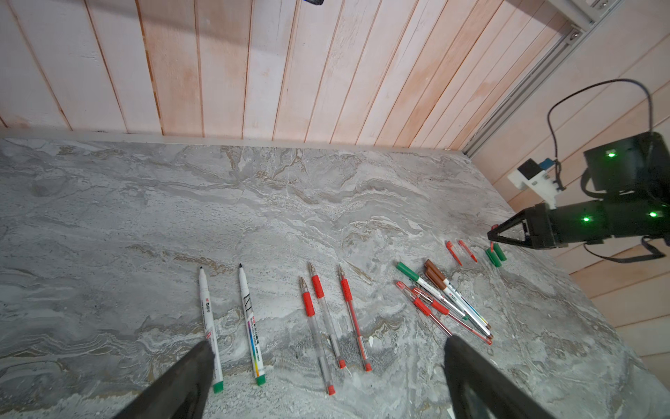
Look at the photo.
**How far forward, along the gripper's axis, is the marker at (257, 360) from the tips of the jaws? Reply in plain English.**
The approach-axis offset between the TCP and the marker at (257, 360) is 10.5 centimetres.

**In the approach direction, what's the distance between the fingertips and the red pen at (343, 280)? Reply in plain English.**
Measured along the approach axis, the fingertips are short of the red pen at (343, 280) by 21.5 centimetres.

**To grab the red pen at (343, 280), do I steer left or right? Reply in plain English.**
The lateral correction needed for the red pen at (343, 280) is to the right.

**The gripper needs to line up with the marker at (257, 360); what side-to-side move does that take? Reply in plain English.**
Centering the tool tip on the marker at (257, 360) calls for a sideways translation of 7.6 centimetres to the left.

**Estimate the vertical offset, in the tool frame, from the end-effector axis to the marker at (257, 360). Reply in plain English.**
In the wrist view, the vertical jog that puts the tool tip in line with the marker at (257, 360) is 16.0 centimetres down.

